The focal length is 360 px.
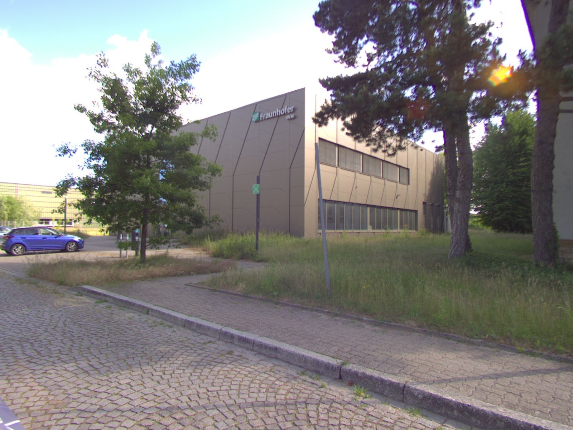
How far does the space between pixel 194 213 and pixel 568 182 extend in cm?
1447

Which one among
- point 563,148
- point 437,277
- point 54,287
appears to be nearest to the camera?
point 437,277

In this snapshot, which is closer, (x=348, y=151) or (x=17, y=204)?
(x=348, y=151)

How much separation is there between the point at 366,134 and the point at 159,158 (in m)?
7.21

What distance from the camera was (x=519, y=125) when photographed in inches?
1745

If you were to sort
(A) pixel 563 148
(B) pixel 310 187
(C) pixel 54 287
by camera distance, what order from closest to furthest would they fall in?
(C) pixel 54 287, (A) pixel 563 148, (B) pixel 310 187

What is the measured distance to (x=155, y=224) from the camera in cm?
1113

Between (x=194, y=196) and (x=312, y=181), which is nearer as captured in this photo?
(x=194, y=196)

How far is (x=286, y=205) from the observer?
2353 centimetres

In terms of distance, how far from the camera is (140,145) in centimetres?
1046

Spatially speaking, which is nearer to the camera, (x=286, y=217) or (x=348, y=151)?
(x=286, y=217)

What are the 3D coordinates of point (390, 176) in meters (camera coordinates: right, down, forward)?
(9.50, -3.44, 33.36)

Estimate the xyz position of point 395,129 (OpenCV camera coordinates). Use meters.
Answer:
(2.97, -2.29, 9.97)

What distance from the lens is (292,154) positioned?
23.3 metres

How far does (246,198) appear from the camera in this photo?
25956mm

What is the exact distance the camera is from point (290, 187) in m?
23.4

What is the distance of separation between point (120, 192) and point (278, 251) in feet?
22.2

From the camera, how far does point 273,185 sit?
2428 centimetres

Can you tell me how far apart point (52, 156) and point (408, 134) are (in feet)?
32.2

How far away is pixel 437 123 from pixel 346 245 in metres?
12.2

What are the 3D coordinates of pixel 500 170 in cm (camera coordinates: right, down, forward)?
(2548, -512, 4413)

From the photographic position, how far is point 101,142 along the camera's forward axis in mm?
11094

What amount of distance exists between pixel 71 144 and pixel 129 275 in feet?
13.8
